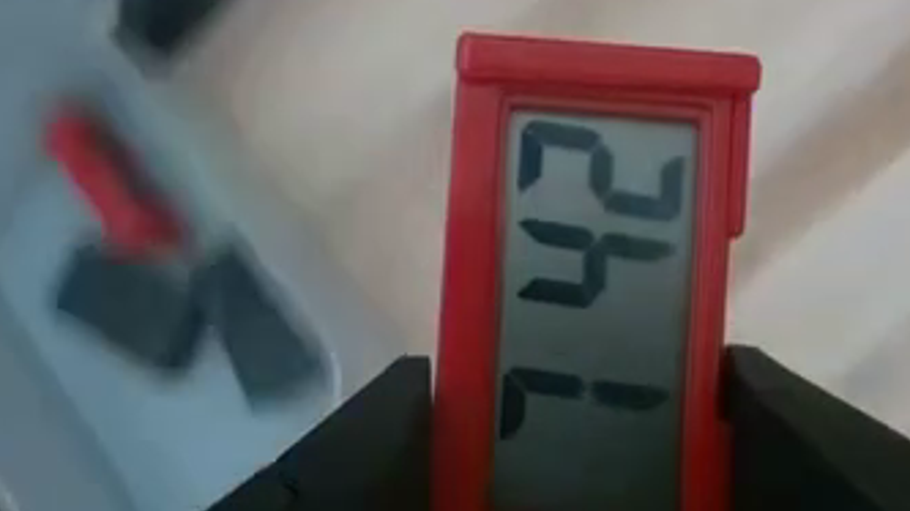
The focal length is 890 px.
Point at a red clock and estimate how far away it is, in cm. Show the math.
Position in the image: (594, 312)
Edges: (438, 316), (722, 329)
Apparent size = sqrt((722 - 438)^2 + (329 - 316)^2) = 284 px
Actual size ≈ 3.1 cm
Depth = focal length * actual size / apparent size = 890 * 3.1 / 284 = 9.7 cm
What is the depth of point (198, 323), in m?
0.350
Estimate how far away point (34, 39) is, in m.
0.386
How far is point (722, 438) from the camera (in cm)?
9.6
